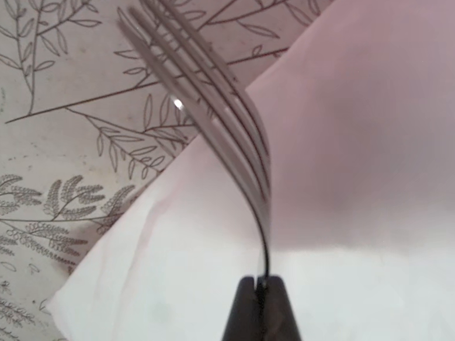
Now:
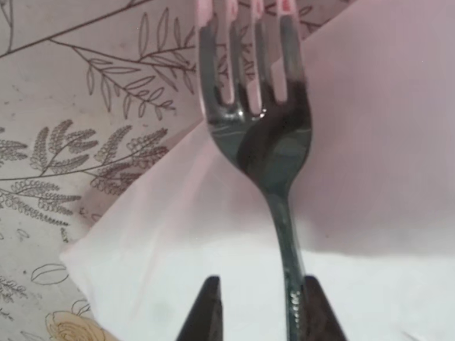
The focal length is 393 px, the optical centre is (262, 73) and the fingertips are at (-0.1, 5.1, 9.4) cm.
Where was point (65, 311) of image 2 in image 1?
[65, 340]
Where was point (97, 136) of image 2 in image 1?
[104, 192]
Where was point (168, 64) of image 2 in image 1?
[169, 137]
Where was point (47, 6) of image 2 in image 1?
[65, 80]
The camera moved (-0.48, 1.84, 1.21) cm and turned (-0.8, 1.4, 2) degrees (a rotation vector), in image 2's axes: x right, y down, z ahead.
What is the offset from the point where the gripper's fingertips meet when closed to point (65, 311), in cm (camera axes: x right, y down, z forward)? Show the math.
Match in image 1: (65, 340)
Lens distortion: small, but non-square pixels can throw off triangulation
Depth by eye ≈ 14.7 cm
Right of the camera ≈ -7.4 cm
Down from the camera ≈ 8.3 cm
Offset = (right, down, depth) − fingertips = (-7.4, 8.3, 14.7) − (-0.1, 5.1, 9.4) = (-7.3, 3.2, 5.3) cm
If I closed now, would that point be between the fingertips? no
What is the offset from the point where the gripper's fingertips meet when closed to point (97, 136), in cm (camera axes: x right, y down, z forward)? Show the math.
Match in image 1: (104, 192)
Lens distortion: small, but non-square pixels can throw off triangulation
Depth by eye ≈ 11.2 cm
Right of the camera = (x − centre x) × depth ÷ focal length = (97 − 262) × 11.2 ÷ 393 = -4.7 cm
Down from the camera = (y − centre y) × depth ÷ focal length = (136 − 73) × 11.2 ÷ 393 = 1.8 cm
Offset = (right, down, depth) − fingertips = (-4.7, 1.8, 11.2) − (-0.1, 5.1, 9.4) = (-4.6, -3.3, 1.8) cm
If I closed now, would that point be between the fingertips? no
